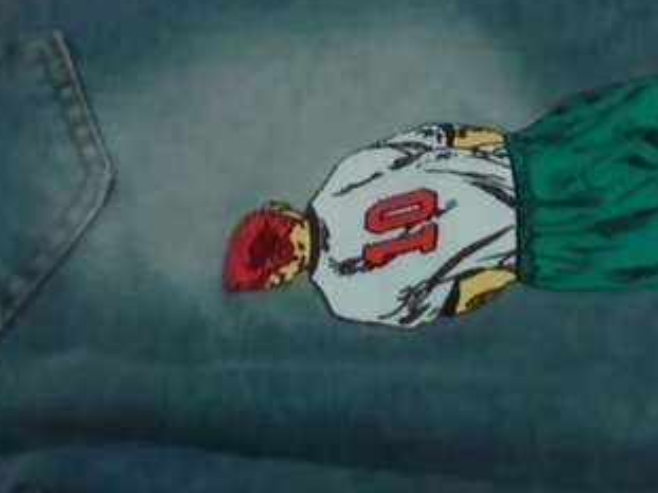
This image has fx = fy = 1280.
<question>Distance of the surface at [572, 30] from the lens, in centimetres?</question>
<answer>around 36cm</answer>
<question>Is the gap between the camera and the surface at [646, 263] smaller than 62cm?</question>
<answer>yes</answer>
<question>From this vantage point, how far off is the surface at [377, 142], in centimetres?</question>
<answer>around 36cm</answer>
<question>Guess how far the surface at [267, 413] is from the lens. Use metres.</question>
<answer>around 0.32m</answer>
